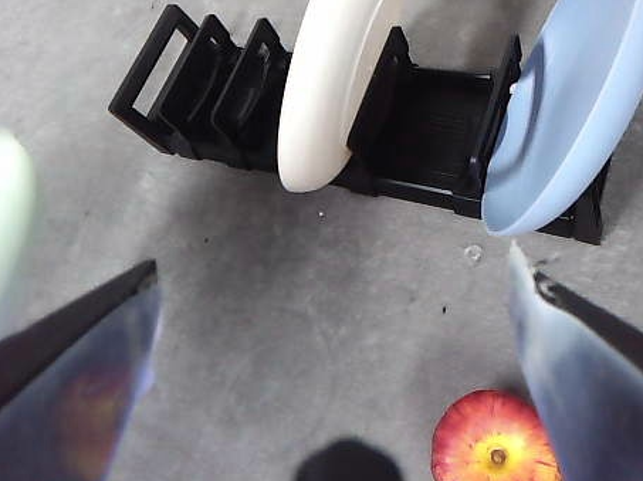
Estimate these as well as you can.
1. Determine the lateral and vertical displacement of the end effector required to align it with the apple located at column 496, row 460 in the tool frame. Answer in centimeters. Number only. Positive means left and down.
[-8.1, 19.5]
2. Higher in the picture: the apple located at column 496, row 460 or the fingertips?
the fingertips
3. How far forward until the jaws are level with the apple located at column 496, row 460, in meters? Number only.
0.137
